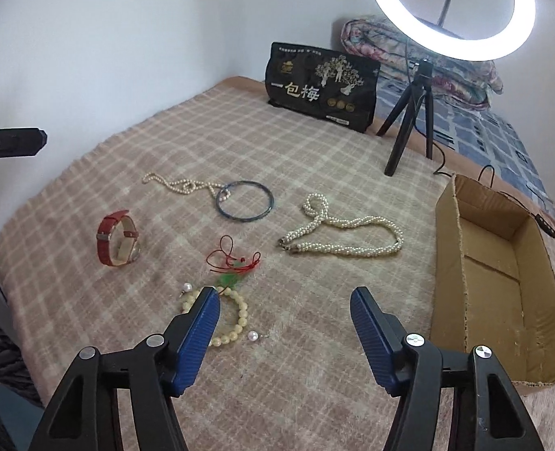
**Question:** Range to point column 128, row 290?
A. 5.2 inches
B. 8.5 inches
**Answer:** B

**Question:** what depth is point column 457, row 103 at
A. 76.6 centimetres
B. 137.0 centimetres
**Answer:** A

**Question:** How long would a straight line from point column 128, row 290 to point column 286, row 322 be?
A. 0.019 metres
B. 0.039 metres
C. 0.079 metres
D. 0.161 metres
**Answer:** D

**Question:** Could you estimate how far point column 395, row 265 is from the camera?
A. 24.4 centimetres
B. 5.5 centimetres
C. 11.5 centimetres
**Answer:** A

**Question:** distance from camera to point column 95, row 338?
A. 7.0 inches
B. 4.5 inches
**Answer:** A

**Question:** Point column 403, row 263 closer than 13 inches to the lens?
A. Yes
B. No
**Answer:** A

